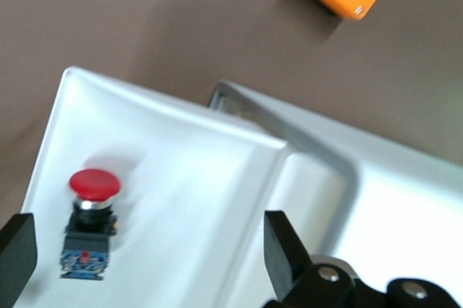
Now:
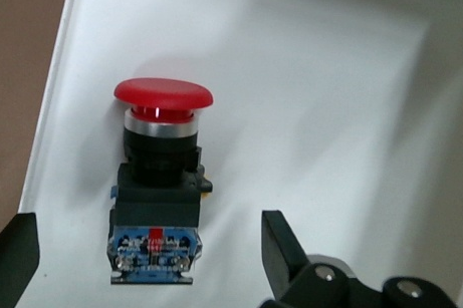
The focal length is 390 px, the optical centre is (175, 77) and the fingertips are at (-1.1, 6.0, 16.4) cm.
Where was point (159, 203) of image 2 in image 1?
[87, 240]
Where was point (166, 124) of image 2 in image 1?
[93, 202]
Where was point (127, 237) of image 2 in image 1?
[70, 255]
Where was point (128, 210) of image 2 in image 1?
[71, 242]
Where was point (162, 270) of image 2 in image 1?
[87, 272]
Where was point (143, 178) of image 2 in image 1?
[80, 226]
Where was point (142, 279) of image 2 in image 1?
[77, 276]
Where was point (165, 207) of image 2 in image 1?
[90, 242]
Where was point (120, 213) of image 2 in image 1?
[67, 243]
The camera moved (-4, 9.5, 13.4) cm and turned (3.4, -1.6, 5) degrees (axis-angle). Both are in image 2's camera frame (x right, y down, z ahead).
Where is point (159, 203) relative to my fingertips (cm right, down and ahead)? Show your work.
In image 1: (87, 240)
Lens distortion: small
Without the rotation = (87, 240) rotated by (-3.4, 1.6, -5) degrees = (112, 274)
Parallax in y = 274 - 203 = 71 px
Pixels from centre = 274 - 77 = 197 px
Depth = (focal length * move down - pixels from centre * move ahead) / parallax = (390 * 9.5 - 197 * 13.4) / 71 = (3705 - 2639.8) / 71 = 1065.2 / 71 = 15.0 cm
Right of the camera = (x - centre x) * depth / focal length = (159 - 175) * 15.0 / 390 = -0.6 cm
Down from the camera = (y - centre y) * depth / focal length = (203 - 77) * 15.0 / 390 = 4.8 cm
Offset = (right, down, depth) - fingertips = (-0.6, 4.8, 15.0) - (-1.1, 6.0, 16.4) = (0.5, -1.2, -1.4) cm
Between the fingers? maybe
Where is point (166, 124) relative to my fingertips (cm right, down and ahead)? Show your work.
In image 1: (93, 202)
Lens distortion: small
Without the rotation = (93, 202) rotated by (-3.4, 1.6, -5) degrees = (115, 234)
Parallax in y = 234 - 124 = 110 px
Pixels from centre = 234 - 77 = 157 px
Depth = (focal length * move down - pixels from centre * move ahead) / parallax = (390 * 9.5 - 157 * 13.4) / 110 = (3705 - 2103.8) / 110 = 1601.2 / 110 = 14.6 cm
Right of the camera = (x - centre x) * depth / focal length = (166 - 175) * 14.6 / 390 = -0.3 cm
Down from the camera = (y - centre y) * depth / focal length = (124 - 77) * 14.6 / 390 = 1.8 cm
Offset = (right, down, depth) - fingertips = (-0.3, 1.8, 14.6) - (-1.1, 6.0, 16.4) = (0.8, -4.2, -1.8) cm
Between the fingers? no
